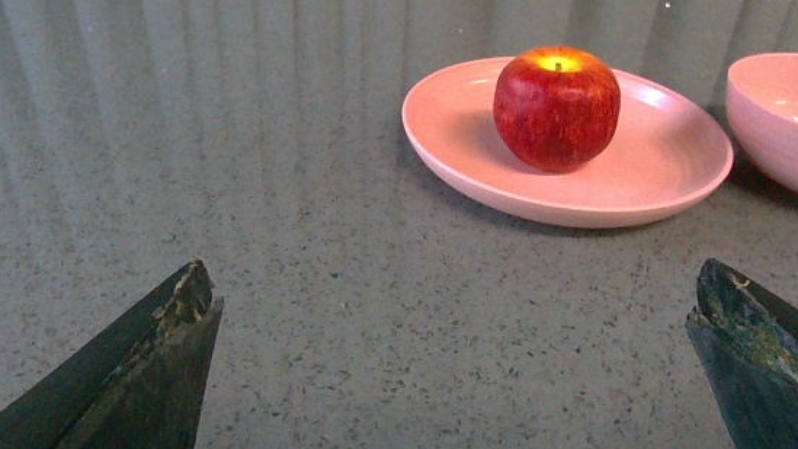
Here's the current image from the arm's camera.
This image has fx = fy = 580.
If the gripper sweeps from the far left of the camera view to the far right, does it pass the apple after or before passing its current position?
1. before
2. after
2. after
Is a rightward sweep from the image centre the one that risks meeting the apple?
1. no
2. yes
2. yes
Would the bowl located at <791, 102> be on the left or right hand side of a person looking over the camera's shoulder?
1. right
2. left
1. right
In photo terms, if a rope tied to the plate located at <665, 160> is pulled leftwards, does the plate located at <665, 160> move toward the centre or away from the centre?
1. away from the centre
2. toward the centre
2. toward the centre
